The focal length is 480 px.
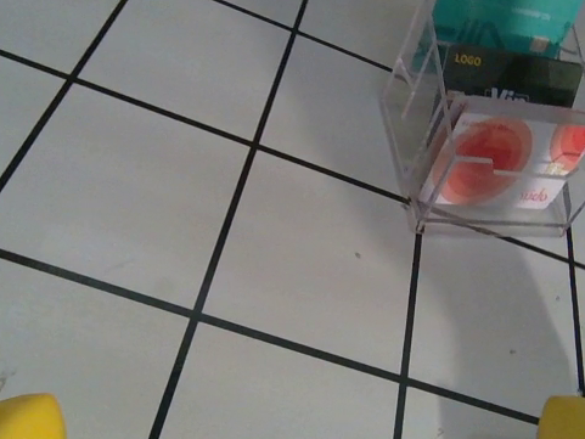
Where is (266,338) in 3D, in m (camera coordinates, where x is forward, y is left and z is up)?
(0.210, 0.011, -0.053)

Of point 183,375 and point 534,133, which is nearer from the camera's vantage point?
point 183,375

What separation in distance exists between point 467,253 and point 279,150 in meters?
0.118

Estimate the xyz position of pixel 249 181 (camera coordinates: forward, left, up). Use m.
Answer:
(0.249, 0.022, 0.019)

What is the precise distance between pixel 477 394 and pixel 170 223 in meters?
0.167

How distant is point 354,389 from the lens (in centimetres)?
21.0

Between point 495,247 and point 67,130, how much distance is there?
23.6cm

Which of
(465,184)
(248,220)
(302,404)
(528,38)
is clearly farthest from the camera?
(528,38)

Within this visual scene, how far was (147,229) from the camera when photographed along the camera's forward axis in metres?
0.220

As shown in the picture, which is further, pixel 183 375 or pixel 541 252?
pixel 541 252

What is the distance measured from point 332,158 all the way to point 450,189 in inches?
2.60

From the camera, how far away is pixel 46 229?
20.8cm

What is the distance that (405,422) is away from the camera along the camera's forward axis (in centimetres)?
20.9

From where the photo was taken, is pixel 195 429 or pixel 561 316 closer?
pixel 195 429

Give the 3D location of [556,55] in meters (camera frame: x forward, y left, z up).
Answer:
(0.295, -0.160, 0.100)

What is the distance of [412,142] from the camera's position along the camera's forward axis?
294mm

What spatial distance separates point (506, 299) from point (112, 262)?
20.2cm

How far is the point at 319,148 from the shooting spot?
0.272m

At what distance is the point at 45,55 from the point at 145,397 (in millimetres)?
183

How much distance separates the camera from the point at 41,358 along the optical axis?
18.2 cm

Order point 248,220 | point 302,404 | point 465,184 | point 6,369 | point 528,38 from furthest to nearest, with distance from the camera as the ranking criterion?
1. point 528,38
2. point 465,184
3. point 248,220
4. point 302,404
5. point 6,369

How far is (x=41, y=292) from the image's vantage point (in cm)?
19.4

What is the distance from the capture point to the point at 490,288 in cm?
25.8
